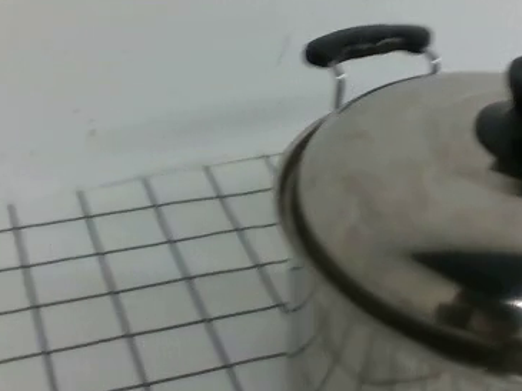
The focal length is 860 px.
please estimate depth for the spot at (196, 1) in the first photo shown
The camera is 57.0 cm from the spot at (196, 1) in the first photo shown.
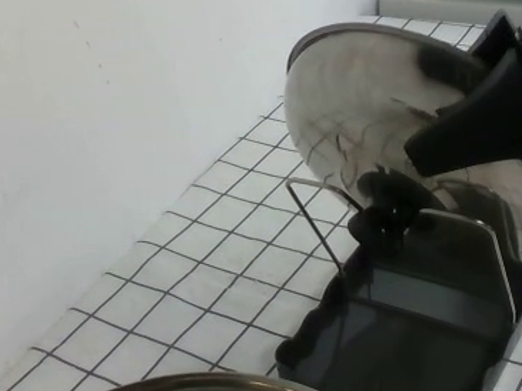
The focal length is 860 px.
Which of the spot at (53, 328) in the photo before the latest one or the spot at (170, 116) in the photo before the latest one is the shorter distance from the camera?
The spot at (53, 328) in the photo before the latest one is closer to the camera.
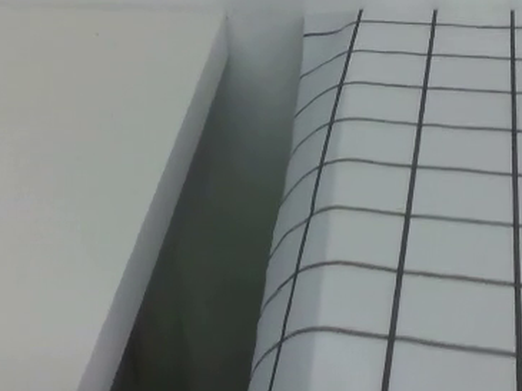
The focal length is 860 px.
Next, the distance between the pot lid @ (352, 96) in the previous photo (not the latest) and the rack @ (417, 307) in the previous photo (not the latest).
Close to 22.7 cm.
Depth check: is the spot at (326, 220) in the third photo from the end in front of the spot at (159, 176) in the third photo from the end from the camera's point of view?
Yes.
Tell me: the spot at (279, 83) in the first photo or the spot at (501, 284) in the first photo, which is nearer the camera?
The spot at (501, 284) in the first photo is nearer the lens.
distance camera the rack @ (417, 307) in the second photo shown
I'd say 64.4 cm.
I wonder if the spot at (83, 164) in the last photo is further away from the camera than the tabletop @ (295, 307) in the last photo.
Yes.
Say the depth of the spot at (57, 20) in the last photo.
Roughly 59.6 cm.
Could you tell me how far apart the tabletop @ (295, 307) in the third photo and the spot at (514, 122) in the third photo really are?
17.8 cm
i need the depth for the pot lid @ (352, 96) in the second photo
47.7 cm from the camera.
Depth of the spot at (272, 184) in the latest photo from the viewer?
68.1 cm from the camera.
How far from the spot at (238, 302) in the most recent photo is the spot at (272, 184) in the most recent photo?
About 13.9 cm, straight-line.
